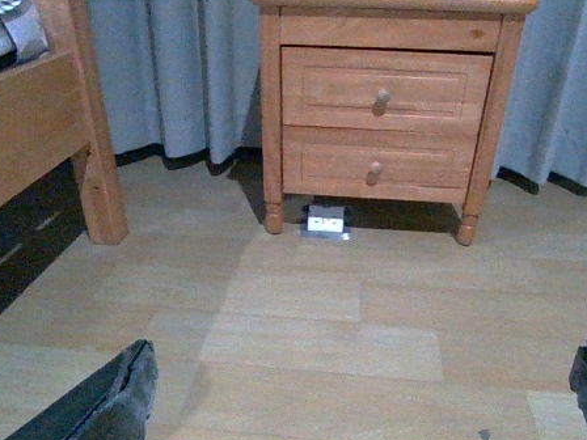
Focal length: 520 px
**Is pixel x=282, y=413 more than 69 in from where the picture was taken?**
No.

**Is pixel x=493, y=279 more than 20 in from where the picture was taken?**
Yes.

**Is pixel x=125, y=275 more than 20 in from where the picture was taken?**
Yes.

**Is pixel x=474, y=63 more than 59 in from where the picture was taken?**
No.

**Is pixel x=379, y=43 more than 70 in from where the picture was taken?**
No.

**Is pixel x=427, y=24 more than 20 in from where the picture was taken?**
Yes.

